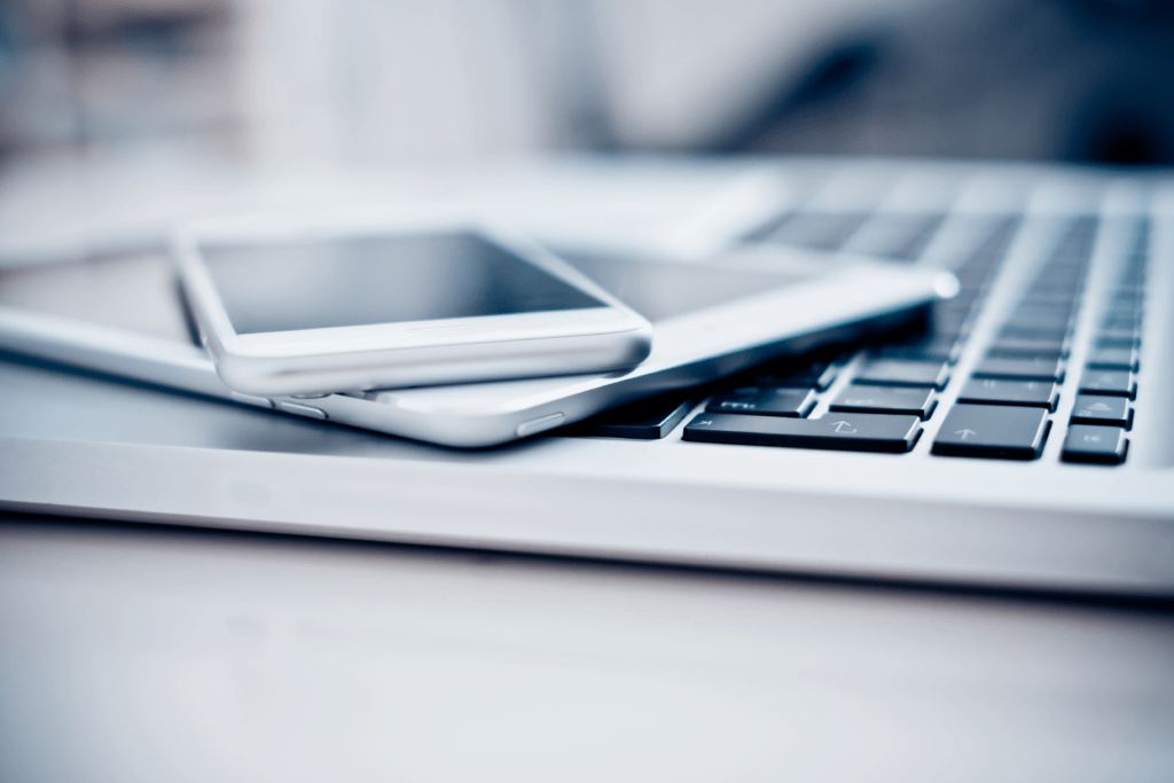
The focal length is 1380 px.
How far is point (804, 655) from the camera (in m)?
0.180
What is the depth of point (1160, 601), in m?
0.178
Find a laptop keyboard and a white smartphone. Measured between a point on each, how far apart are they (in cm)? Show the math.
Laptop keyboard: at (934, 358), depth ≈ 22.9 cm
White smartphone: at (391, 306), depth ≈ 21.3 cm
Gap in the image plane ≈ 8.8 cm
Depth gap = 22.9 - 21.3 = 1.6 cm
Distance = √(gap in the image plane² + depth gap²) = √(8.8² + 1.6²) = 8.9 cm
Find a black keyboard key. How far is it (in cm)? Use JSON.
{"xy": [811, 430], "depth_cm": 19.6}
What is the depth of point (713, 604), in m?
0.187
